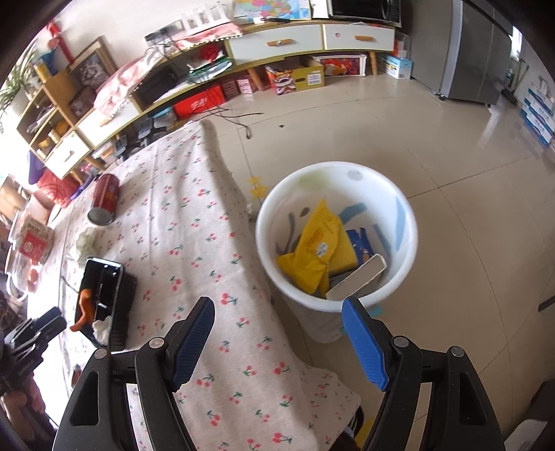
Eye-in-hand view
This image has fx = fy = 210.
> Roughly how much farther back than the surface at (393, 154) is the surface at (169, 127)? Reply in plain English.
30.7 centimeters farther.
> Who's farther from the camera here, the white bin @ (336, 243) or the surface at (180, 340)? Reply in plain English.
The white bin @ (336, 243) is farther.
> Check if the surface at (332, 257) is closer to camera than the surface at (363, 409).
Yes
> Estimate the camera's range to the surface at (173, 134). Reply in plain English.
35.0 centimeters from the camera.
